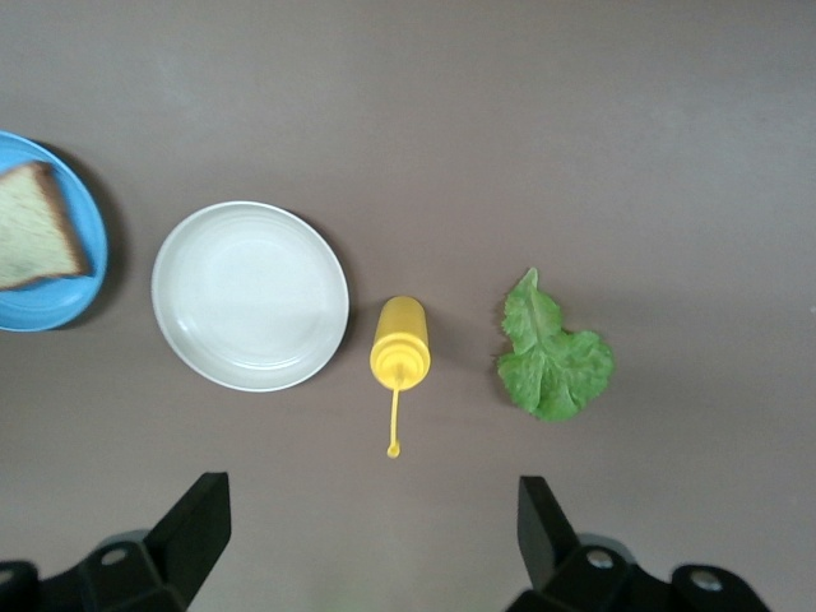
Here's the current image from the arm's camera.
Would the hand remain short of the lettuce leaf following a 56 centimeters forward move along its axis? no
What side-to-side motion aligns the claw with the yellow squeeze bottle? [centimetres] Just the number. Use signs: + is right. 0.5
If we only count the gripper's forward direction, how far is the yellow squeeze bottle from the fingertips? [centimetres] Just the number. 21.5
The lettuce leaf sits on which side of the fingers, left or right? right
